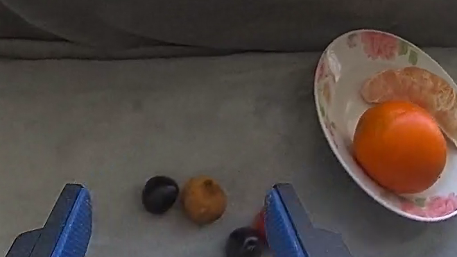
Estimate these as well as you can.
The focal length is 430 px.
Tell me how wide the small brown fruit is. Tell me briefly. It's about 2.9 centimetres across.
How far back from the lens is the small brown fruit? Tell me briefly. The camera is 24.9 centimetres from the small brown fruit.
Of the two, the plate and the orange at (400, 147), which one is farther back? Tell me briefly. It's the plate.
